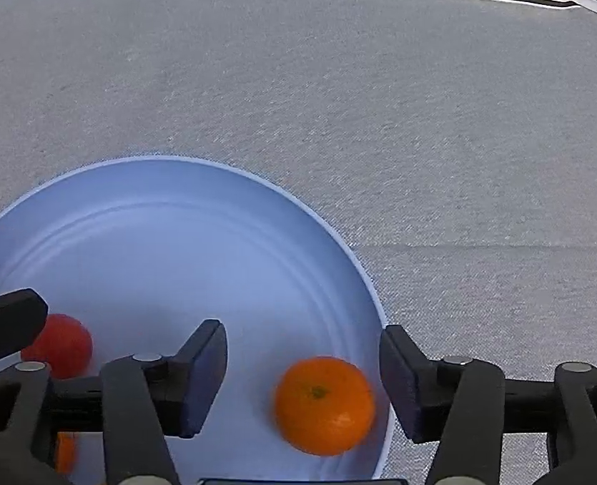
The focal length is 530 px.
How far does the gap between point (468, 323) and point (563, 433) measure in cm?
17.0

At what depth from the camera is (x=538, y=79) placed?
0.32 metres

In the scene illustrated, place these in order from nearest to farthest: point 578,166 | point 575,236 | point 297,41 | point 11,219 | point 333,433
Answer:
1. point 333,433
2. point 11,219
3. point 575,236
4. point 578,166
5. point 297,41

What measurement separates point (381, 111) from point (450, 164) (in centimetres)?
5.0

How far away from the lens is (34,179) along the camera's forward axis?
0.26 meters

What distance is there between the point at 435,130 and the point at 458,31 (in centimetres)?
9.6

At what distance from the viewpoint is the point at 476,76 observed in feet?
1.04

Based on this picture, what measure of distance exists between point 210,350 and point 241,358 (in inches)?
3.98

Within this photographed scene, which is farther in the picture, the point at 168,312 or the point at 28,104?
the point at 28,104

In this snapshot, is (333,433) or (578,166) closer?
(333,433)

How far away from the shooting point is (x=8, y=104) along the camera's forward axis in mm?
285

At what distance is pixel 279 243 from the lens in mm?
243

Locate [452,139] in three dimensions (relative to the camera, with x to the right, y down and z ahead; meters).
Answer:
(0.087, -0.058, 0.290)

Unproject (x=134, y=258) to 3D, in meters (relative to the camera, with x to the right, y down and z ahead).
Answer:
(-0.076, 0.008, 0.240)

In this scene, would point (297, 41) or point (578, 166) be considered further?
point (297, 41)

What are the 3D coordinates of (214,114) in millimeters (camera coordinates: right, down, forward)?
(-47, -71, 290)

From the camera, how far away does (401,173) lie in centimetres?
27.8

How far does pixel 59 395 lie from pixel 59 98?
0.25 meters

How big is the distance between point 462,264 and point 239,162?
4.92 inches

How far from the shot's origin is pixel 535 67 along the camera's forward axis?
12.73 inches

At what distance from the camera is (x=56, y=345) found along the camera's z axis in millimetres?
193

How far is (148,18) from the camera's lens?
325 mm

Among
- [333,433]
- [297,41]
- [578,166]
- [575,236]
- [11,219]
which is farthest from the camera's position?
[297,41]
